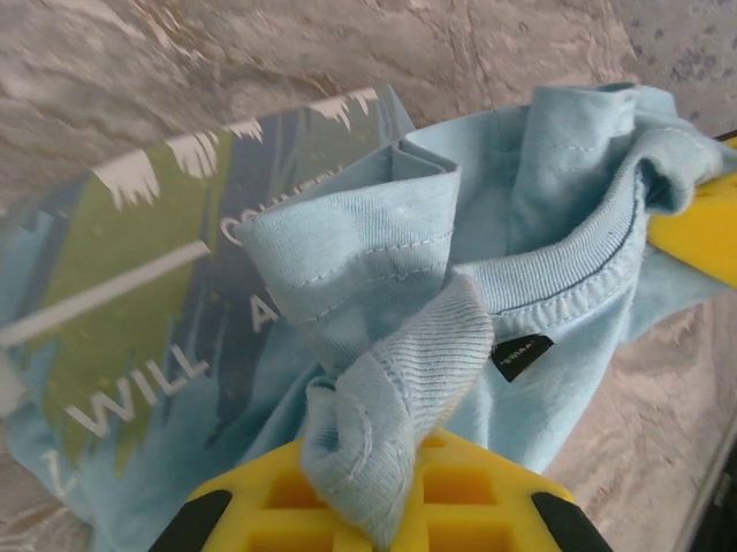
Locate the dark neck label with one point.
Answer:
(521, 357)

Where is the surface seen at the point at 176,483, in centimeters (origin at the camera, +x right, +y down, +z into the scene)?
(-6.9, 7.3, 15.7)

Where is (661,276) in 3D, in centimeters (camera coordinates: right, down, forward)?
(10.2, 0.0, 15.8)

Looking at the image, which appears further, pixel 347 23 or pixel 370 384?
pixel 347 23

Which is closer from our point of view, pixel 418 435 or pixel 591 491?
pixel 418 435

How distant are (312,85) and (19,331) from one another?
0.605 ft

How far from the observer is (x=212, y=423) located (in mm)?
166

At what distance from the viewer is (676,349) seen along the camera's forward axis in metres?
0.43

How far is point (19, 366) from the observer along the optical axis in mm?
140

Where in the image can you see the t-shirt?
[380,288]

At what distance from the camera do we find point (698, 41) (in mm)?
552

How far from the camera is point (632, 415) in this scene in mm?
358

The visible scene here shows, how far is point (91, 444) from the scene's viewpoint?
0.15 metres

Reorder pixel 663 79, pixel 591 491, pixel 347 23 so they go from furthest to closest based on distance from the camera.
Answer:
pixel 663 79 > pixel 591 491 > pixel 347 23

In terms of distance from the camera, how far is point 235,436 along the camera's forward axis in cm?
16.9

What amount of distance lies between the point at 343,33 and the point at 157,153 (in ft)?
0.51

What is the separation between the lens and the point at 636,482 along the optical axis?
0.34 meters

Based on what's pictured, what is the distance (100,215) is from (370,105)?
0.15m

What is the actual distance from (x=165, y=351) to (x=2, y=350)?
4.7 cm
